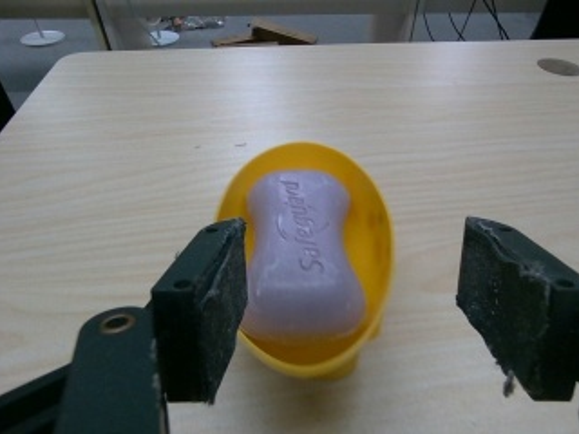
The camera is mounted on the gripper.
point-to-point distance the pale lilac soap bar at 304,255–pixel 47,118 (centimeters)	30.2
the pale lilac soap bar at 304,255 observed depth (centimeters)	15.3
pixel 160,35 farther than the yellow oval dish at 379,237 by (centimeters)	245.9
range offset pixel 252,69 behind pixel 464,407 (centimeters)	25.7
pixel 47,118-pixel 512,176 closer to camera	pixel 512,176
pixel 51,243 distance to camera (centimeters)	24.3
pixel 324,358 depth estimate (centimeters)	14.2
measured distance the yellow oval dish at 379,237 to pixel 464,407 (centimeters)	8.4
